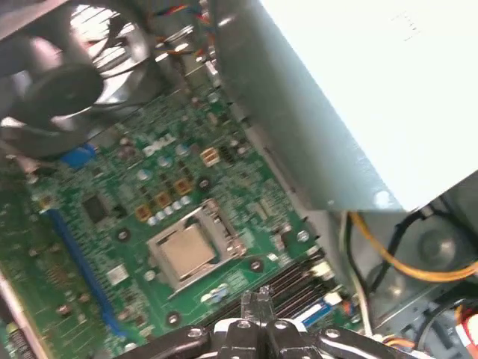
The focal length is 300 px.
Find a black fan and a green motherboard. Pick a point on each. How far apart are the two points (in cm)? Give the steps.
Black fan: at (73, 71), depth ≈ 13.4 cm
Green motherboard: at (180, 218), depth ≈ 23.3 cm
Gap across the image ≈ 8.5 cm
Depth gap = 23.3 - 13.4 = 9.9 cm
Total distance = √(gap across the image² + depth gap²) = √(8.5² + 9.9²) = 13.0 cm
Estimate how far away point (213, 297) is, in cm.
22.9
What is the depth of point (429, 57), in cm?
9.8
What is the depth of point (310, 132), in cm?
13.4
